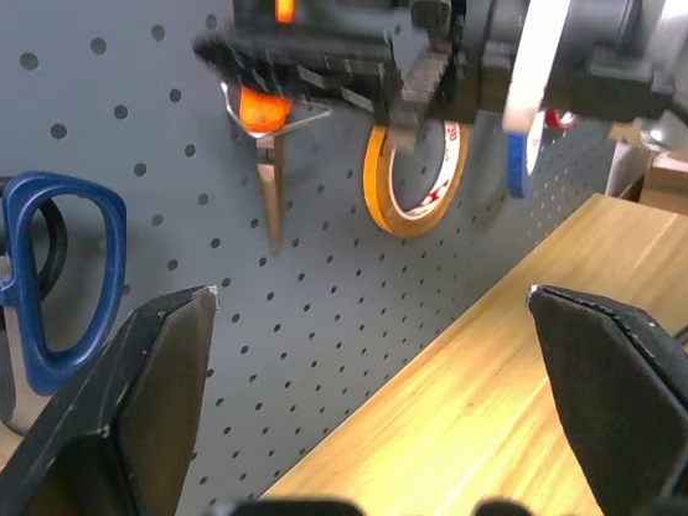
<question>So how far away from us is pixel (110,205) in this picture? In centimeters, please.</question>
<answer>I'd estimate 16.2cm.</answer>
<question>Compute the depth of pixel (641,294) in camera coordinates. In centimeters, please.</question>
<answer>Looks like 48.0cm.</answer>
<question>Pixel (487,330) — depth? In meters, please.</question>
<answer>I'd say 0.455m.</answer>
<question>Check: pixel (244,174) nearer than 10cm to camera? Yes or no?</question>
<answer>no</answer>
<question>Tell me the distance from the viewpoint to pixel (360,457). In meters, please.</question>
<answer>Estimated at 0.359m.</answer>
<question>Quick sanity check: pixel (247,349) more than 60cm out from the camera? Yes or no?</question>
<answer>no</answer>
